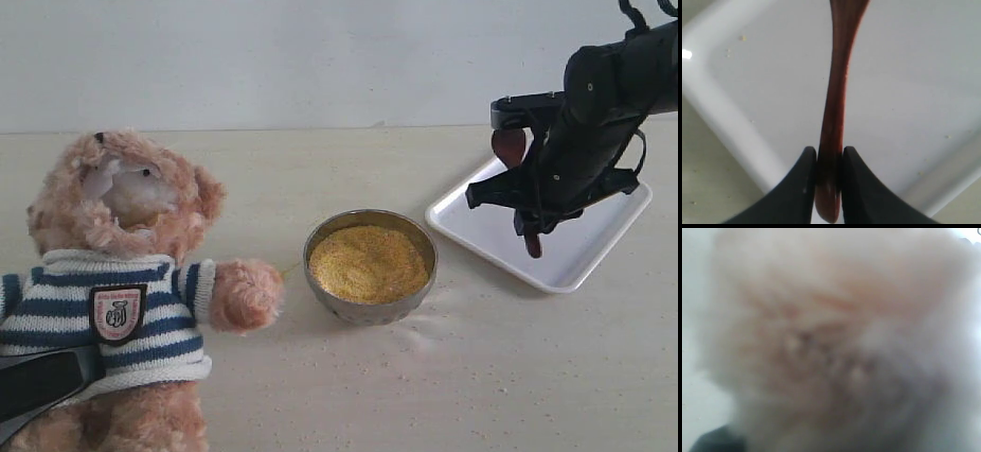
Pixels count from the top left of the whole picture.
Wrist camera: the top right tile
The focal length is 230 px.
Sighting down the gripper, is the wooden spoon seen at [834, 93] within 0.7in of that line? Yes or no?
No.
